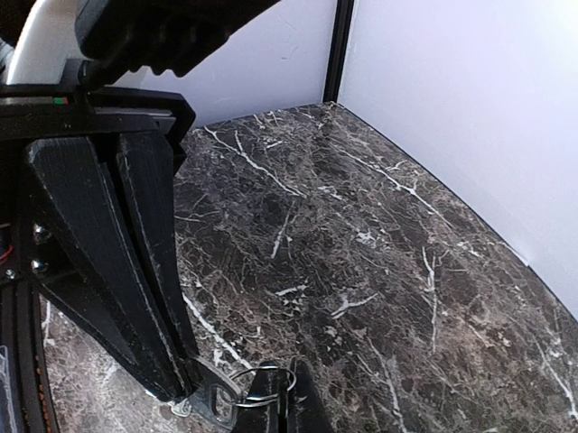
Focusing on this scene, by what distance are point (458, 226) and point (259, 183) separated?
350 millimetres

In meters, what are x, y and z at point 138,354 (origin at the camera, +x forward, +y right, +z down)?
(0.074, -0.039, 0.038)

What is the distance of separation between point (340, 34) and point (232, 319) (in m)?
0.70

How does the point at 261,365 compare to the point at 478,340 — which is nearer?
the point at 261,365

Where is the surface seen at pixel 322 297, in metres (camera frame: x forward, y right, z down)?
(0.368, 0.052, 0.098)

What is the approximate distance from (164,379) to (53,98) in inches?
3.54

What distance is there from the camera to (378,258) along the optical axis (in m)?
0.42

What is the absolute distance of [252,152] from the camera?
0.57 meters

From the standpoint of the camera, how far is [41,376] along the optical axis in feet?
0.82

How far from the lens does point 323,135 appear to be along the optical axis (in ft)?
2.08

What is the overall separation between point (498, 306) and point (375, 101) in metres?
0.53

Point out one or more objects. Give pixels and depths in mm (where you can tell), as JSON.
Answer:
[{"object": "thin wire keyring", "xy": [293, 380]}, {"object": "flat silvery key", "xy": [209, 404], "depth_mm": 77}]

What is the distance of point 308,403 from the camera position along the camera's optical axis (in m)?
0.07

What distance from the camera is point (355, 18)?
637 mm

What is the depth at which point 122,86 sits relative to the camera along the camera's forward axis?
0.318 feet

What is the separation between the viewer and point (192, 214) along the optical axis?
0.45 meters

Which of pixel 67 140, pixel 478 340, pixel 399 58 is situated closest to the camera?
pixel 67 140

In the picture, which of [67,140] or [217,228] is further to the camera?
[217,228]
